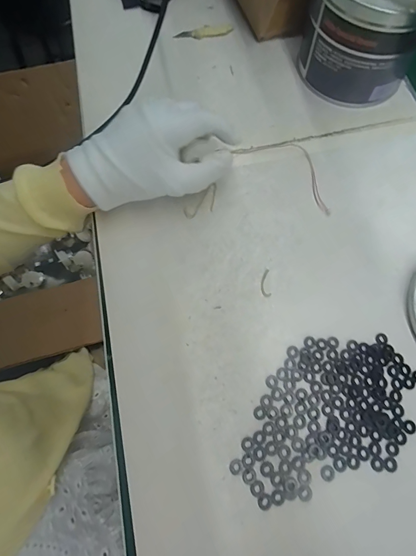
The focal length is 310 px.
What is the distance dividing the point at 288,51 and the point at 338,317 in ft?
1.09

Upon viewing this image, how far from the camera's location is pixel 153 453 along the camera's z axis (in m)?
0.25

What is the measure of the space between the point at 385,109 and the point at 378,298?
0.23 metres

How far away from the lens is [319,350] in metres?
0.27

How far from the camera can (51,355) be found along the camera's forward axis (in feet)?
1.54

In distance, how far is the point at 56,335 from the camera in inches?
19.24

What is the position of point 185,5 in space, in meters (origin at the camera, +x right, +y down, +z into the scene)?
(-0.029, -0.363, 0.409)

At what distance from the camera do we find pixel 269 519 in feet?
0.77

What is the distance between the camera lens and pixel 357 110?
340 millimetres

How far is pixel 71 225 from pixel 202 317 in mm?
153

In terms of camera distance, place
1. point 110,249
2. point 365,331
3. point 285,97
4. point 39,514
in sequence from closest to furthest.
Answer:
1. point 39,514
2. point 365,331
3. point 110,249
4. point 285,97

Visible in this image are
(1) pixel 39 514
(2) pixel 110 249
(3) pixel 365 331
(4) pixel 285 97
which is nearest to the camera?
(1) pixel 39 514

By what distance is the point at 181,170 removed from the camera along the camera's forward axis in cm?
28.3

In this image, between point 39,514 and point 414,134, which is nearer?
point 39,514

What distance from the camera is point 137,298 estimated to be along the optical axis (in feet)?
0.96

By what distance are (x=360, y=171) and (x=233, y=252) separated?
16.7 cm

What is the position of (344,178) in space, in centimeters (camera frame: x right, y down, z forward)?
(14.7, -10.6, 31.7)

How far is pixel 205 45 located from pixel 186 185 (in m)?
0.23

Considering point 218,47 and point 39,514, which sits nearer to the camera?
point 39,514

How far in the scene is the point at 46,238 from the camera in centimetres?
31.3

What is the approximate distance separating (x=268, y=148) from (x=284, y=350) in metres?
0.21

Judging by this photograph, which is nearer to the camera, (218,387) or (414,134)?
(218,387)

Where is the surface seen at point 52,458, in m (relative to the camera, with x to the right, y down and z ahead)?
(-0.115, 0.134, 0.252)
